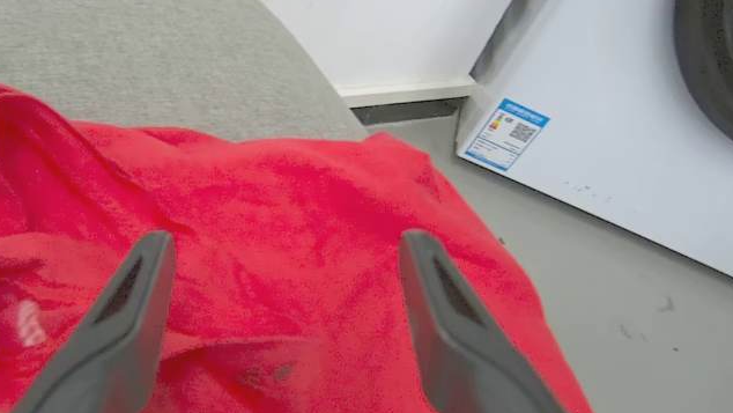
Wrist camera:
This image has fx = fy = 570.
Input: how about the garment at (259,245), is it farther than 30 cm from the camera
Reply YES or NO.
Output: NO
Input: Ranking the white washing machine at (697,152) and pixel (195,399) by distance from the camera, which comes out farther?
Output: the white washing machine at (697,152)
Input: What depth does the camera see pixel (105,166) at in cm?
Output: 15.4 cm
